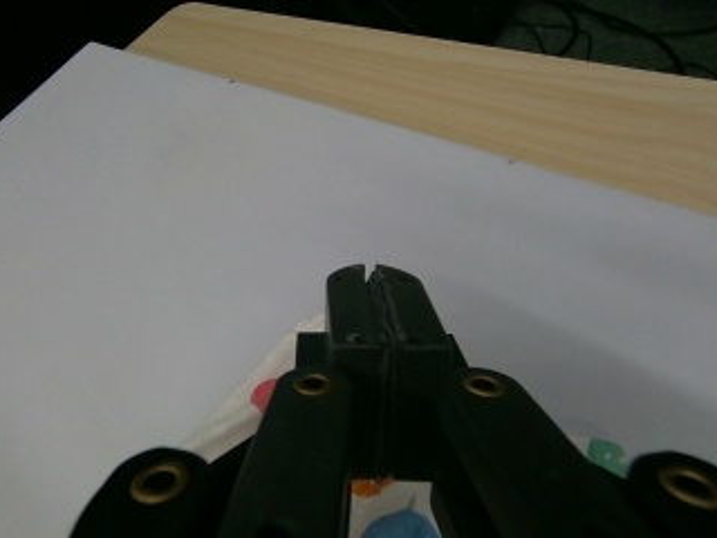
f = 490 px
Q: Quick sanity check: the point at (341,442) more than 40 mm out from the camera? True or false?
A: true
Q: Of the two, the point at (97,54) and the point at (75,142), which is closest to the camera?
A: Should be the point at (75,142).
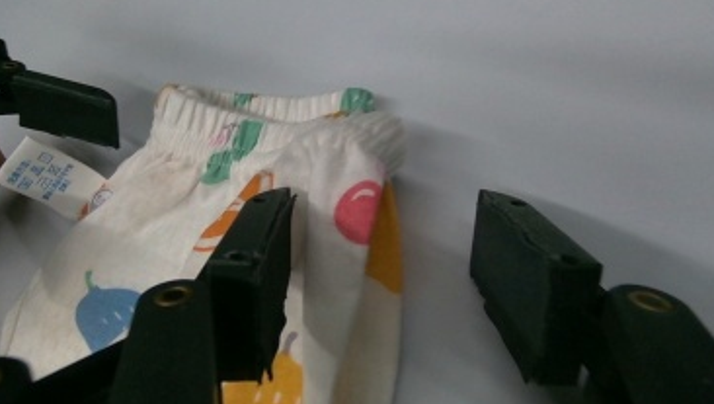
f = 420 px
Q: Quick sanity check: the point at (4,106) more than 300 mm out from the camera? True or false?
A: false
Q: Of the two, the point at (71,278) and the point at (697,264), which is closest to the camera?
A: Should be the point at (697,264).
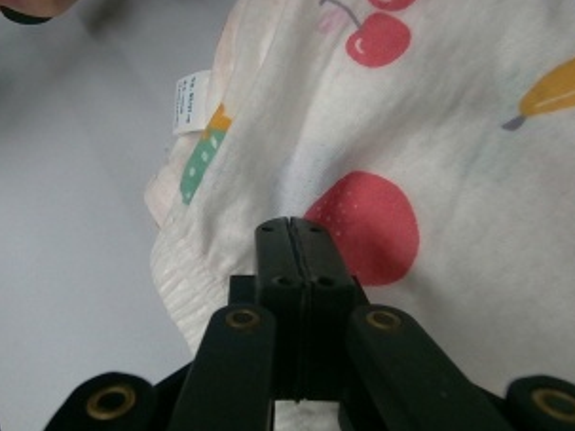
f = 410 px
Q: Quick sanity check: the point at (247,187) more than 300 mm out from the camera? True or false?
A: false
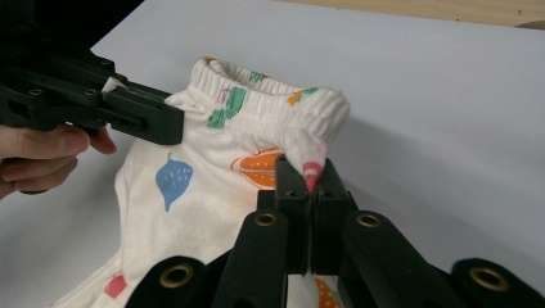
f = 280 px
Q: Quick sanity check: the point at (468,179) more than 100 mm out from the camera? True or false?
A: true
